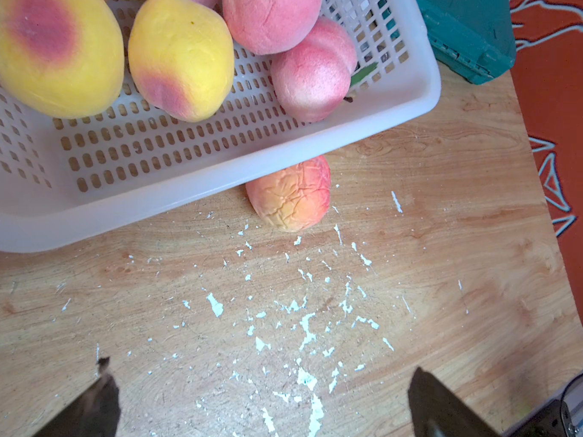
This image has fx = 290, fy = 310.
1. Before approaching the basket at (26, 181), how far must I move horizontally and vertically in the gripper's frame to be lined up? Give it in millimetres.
Left by 129 mm, up by 37 mm
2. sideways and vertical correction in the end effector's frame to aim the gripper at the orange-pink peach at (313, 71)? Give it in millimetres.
Right by 51 mm, up by 89 mm
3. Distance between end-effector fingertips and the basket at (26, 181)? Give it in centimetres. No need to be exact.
16 cm
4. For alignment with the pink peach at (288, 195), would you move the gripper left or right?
Right
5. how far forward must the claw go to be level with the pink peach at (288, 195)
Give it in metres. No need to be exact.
0.15 m
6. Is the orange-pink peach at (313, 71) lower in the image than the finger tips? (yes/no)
No
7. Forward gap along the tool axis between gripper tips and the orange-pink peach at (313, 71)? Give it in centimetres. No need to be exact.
21 cm
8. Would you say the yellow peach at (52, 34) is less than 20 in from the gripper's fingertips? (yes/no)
Yes
